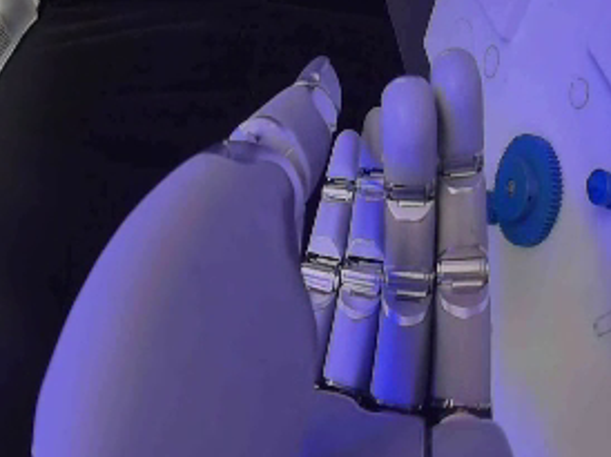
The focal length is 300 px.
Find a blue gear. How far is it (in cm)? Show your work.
Location: (527, 195)
Opposite edges: (526, 134), (526, 246)
Apparent size = 246 - 134 = 112 px
Actual size ≈ 5.8 cm
Distance from the camera = focal length · actual size / apparent size = 300 · 5.8 / 112 = 15.5 cm
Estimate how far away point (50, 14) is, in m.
1.152
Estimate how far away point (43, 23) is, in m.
1.132
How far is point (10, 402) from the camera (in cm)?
60.5
